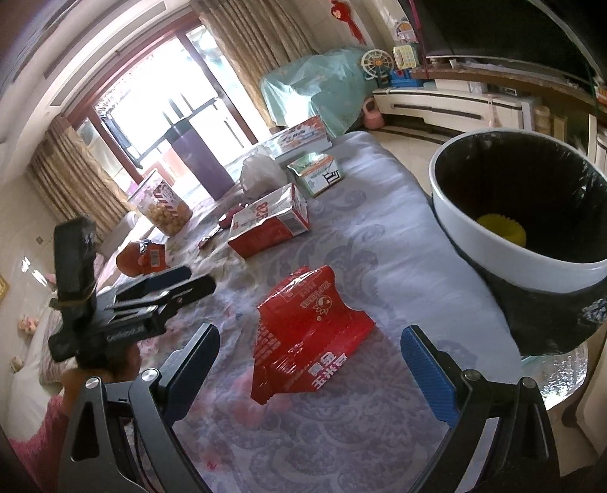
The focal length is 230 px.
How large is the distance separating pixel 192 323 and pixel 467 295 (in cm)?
23.7

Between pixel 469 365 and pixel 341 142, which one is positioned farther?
pixel 341 142

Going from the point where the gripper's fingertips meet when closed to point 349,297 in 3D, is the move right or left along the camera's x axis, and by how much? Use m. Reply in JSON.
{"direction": "right", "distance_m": 0.026}

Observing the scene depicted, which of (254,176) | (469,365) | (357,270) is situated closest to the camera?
(469,365)

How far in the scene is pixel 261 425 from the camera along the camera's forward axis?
117 millimetres

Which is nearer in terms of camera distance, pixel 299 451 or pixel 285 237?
pixel 299 451

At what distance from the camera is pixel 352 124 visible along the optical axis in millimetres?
1405

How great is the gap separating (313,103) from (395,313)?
1566 mm

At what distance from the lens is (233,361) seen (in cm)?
16.0

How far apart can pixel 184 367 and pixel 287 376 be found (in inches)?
2.23

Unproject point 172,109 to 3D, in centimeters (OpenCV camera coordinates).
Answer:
(-176.8, -196.8, 218.2)

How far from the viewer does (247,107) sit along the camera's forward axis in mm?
1911

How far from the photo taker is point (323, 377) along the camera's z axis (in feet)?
0.381

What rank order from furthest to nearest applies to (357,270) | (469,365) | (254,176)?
(254,176)
(357,270)
(469,365)

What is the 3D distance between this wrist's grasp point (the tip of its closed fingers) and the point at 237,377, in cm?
7.3

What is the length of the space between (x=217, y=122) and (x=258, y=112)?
1128 mm

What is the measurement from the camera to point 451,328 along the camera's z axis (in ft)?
0.344

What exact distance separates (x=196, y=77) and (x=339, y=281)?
314.7 cm

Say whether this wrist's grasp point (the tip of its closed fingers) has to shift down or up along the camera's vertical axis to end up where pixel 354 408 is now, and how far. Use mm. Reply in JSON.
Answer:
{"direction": "down", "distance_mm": 41}

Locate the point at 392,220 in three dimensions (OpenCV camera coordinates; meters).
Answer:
(0.065, -0.031, 0.170)

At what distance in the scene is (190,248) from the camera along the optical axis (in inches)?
13.27

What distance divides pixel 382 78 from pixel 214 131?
2.368m

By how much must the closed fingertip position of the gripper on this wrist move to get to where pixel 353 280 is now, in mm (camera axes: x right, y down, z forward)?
(29, -23, 27)

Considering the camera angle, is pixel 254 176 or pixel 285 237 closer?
pixel 285 237

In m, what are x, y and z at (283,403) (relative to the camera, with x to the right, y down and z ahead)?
(-0.015, 0.087, 0.122)

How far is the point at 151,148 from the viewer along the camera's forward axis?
91.90 inches

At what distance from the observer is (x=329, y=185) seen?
249 millimetres
